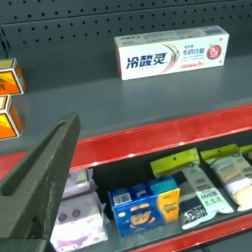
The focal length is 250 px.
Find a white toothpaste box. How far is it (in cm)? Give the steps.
Location: (171, 53)
Endpoints: (117, 58), (227, 42)
Span in pixels = √((227 − 117)² + (58 − 42)²) = 111 px
Real span ≈ 19.3 cm
Distance from the camera = focal length × real span / span in pixels = 250 × 19.3 / 111 = 43.5 cm
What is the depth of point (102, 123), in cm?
34.5
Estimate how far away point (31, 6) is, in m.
0.484
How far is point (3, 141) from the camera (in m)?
0.327
